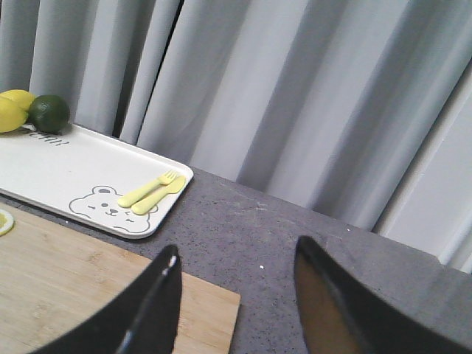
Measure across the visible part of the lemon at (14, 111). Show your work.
Real size: about 4.7 cm
Edge pixels: (14, 102), (14, 130)
Apparent size = 130 - 102 = 28 px
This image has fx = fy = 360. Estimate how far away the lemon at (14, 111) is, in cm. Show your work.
Distance = focal length * real size / apparent size = 360 * 4.7 / 28 = 60.4 cm
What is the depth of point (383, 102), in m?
0.686
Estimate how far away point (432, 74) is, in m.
0.644
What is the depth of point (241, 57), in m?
0.694
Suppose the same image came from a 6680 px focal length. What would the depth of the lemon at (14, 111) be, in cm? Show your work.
Distance = focal length * real size / apparent size = 6680 * 4.7 / 28 = 1121.3 cm
